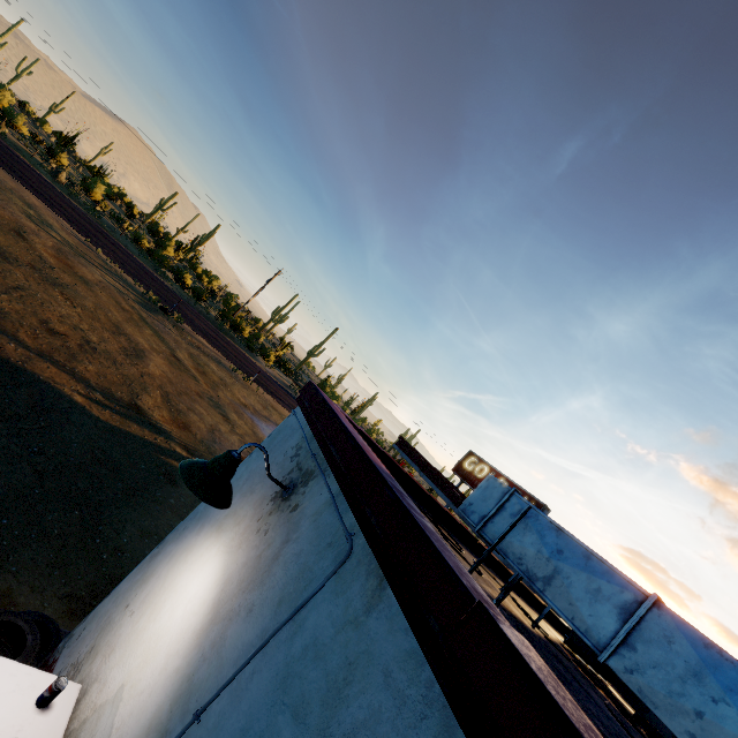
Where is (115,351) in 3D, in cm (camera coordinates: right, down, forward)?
(-872, -62, 1271)

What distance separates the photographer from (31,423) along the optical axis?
7.11 metres

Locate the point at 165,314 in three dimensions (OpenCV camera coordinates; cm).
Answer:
(-1218, -328, 2208)

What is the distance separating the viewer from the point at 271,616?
1.99 meters

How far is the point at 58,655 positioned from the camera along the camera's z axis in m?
3.48

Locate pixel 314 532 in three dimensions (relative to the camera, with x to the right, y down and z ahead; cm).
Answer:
(-33, 100, 225)

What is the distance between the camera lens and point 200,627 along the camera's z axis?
2.33 metres

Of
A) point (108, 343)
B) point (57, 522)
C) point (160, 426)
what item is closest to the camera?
point (57, 522)

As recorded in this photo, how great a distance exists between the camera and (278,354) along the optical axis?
51.2 m

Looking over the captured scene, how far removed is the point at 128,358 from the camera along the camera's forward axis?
13.1 m

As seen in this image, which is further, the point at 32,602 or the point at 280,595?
the point at 32,602

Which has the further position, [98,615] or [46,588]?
[46,588]

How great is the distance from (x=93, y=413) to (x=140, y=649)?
318 inches

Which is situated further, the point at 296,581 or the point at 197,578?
the point at 197,578

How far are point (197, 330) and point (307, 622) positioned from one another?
26.4 m

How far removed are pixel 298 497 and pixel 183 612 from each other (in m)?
1.11

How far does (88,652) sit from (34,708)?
70cm

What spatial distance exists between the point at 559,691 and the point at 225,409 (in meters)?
17.2

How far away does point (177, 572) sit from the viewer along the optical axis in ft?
10.1

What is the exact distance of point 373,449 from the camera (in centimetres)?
407

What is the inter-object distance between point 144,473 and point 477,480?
48.5ft

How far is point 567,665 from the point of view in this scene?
10.8 ft

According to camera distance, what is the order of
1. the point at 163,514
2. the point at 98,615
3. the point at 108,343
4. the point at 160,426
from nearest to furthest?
the point at 98,615, the point at 163,514, the point at 160,426, the point at 108,343
